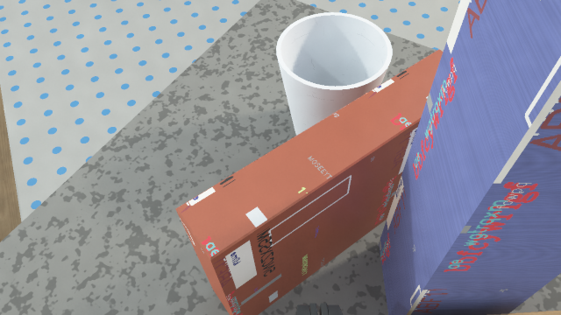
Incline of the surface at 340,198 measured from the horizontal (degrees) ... 90
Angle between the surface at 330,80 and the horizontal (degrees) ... 82
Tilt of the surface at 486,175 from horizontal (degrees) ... 90
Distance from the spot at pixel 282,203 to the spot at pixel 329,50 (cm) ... 17.9
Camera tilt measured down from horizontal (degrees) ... 54
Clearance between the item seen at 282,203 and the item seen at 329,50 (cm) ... 2.2
